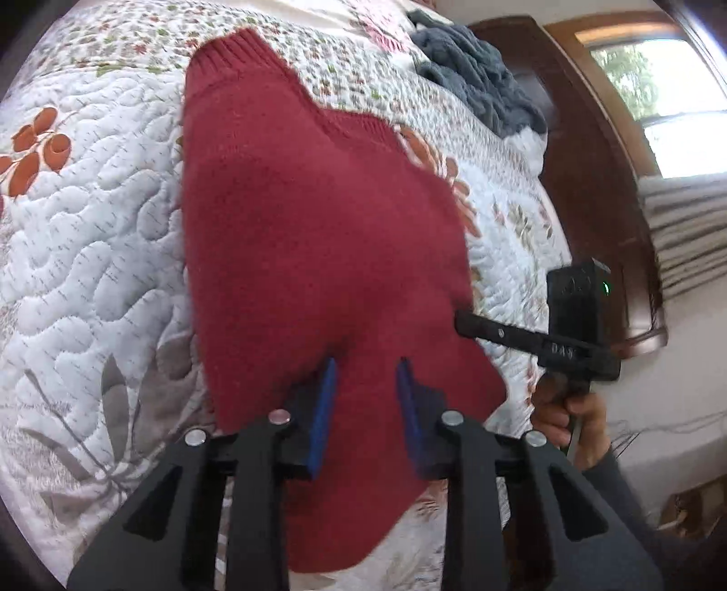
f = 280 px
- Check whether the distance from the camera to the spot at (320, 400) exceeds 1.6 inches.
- Yes.
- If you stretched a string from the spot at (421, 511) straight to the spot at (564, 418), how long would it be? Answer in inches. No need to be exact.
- Around 6 inches.
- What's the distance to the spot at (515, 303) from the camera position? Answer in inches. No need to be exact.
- Around 16 inches.
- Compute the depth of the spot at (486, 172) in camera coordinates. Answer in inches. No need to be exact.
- Around 18 inches.
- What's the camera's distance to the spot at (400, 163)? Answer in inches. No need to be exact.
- Around 8 inches.
